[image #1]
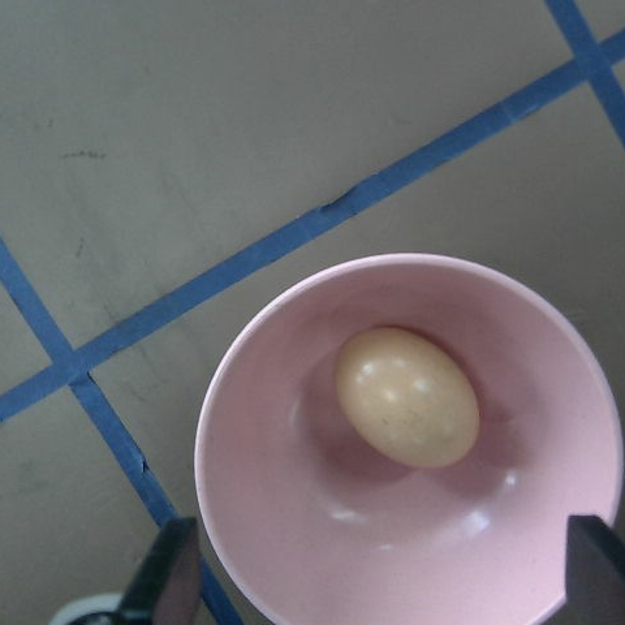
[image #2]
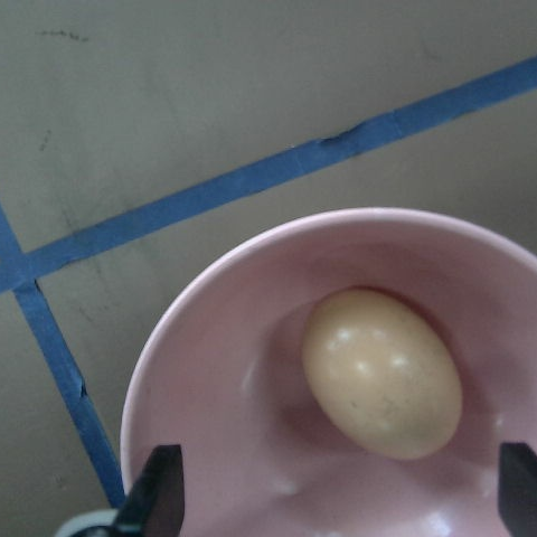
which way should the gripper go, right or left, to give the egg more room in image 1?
left
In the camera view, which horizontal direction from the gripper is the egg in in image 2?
right
